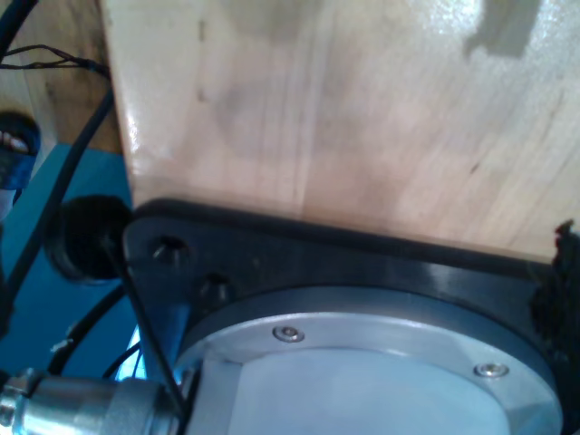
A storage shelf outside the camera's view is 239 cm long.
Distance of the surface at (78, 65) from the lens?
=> About 774 millimeters
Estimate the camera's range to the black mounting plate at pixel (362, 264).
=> About 137 millimeters
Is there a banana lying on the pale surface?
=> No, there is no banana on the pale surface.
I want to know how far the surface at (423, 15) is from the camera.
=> About 93 millimeters
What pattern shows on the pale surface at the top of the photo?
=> Wood grain streaks
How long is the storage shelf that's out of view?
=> The storage shelf is 239 cm long.
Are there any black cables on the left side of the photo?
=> Yes, there are black cables on the left side.
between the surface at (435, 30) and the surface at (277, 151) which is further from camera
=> The surface at (277, 151)
